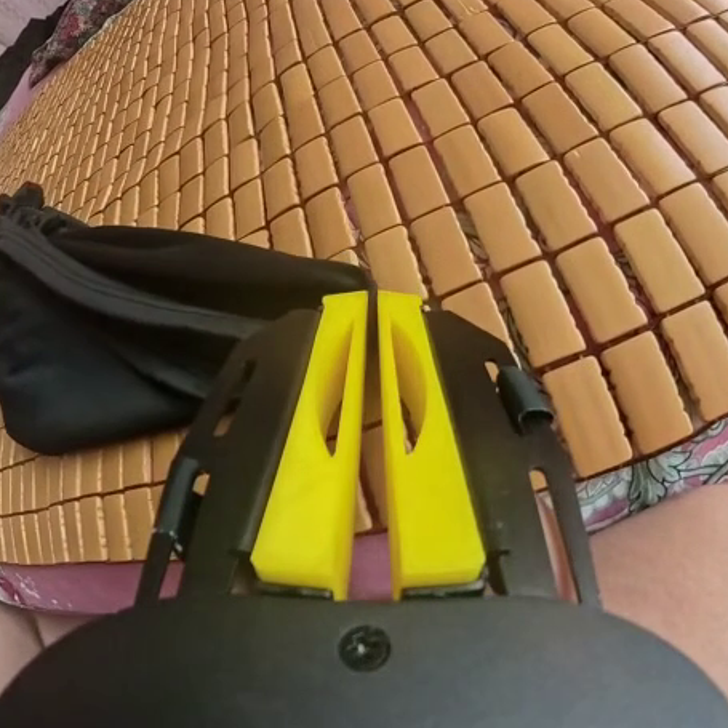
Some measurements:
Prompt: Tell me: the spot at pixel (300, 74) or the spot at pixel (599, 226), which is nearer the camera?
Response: I'd say the spot at pixel (599, 226).

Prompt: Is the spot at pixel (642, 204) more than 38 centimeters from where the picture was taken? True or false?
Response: false

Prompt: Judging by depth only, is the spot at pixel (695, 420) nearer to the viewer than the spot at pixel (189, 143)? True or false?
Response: true

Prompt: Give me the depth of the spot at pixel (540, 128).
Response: It's 19.7 centimeters away.

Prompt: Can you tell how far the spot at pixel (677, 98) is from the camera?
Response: The depth is 16.4 centimeters.

